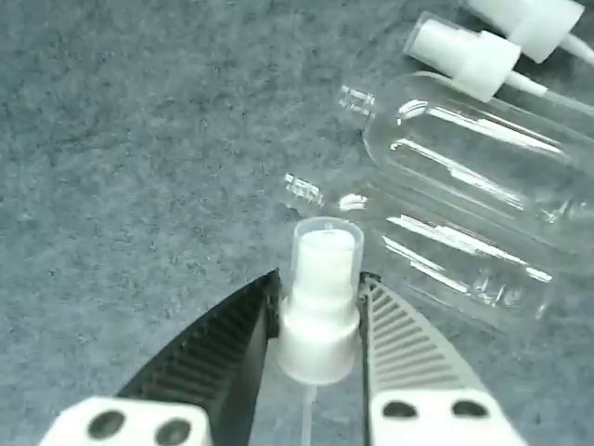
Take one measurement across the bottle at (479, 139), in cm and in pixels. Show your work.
Real span ≈ 4.9 cm
Endpoints: (452, 207), (496, 99)
Span in pixels = √((496 - 452)² + (207 - 99)²) = 117 px
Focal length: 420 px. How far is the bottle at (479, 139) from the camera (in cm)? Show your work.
Depth = focal length · real span / span in pixels = 420 · 4.9 / 117 = 17.6 cm
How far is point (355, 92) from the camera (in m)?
0.191
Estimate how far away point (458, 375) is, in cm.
8.6
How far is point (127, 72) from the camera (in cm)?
21.0
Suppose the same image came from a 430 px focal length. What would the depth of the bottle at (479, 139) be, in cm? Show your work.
Depth = focal length · real span / span in pixels = 430 · 4.9 / 117 = 18.0 cm
